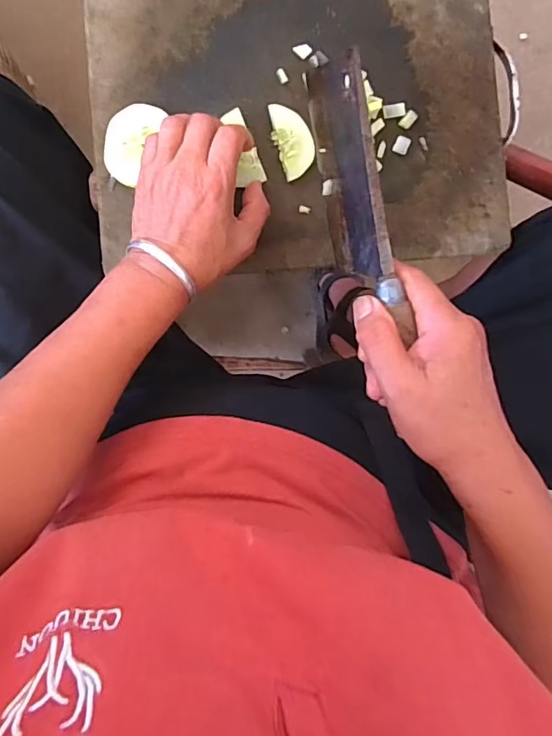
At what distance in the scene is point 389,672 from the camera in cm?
23.2

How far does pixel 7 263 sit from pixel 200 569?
0.271 meters

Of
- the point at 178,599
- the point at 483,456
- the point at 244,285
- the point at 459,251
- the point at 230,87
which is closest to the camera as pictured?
the point at 178,599

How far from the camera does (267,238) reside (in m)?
0.413

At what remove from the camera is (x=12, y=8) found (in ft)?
2.122

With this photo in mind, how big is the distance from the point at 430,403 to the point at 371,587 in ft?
0.315

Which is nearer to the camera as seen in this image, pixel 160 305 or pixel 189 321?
pixel 160 305

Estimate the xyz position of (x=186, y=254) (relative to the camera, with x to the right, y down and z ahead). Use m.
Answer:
(-0.065, -0.086, 0.339)

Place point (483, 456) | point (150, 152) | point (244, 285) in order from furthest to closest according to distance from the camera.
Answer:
1. point (244, 285)
2. point (150, 152)
3. point (483, 456)

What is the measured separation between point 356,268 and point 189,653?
248 mm

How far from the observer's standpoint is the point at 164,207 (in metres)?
0.332

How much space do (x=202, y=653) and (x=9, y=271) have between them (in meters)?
0.297

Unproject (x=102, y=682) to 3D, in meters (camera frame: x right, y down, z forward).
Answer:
(-0.061, 0.102, 0.194)

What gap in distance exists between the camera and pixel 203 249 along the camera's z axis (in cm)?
34.2

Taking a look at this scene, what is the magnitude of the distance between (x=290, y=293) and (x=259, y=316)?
6.4 centimetres

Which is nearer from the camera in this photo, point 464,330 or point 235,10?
point 464,330

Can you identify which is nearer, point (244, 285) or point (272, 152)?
point (272, 152)

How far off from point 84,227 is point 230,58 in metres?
0.194

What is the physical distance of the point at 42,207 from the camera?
0.366 meters

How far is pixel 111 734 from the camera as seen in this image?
0.181 metres

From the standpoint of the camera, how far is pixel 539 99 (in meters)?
0.787

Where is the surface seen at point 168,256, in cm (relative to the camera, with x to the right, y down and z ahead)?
(-7.9, -8.4, 33.7)

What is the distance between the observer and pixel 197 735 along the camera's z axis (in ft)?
0.619
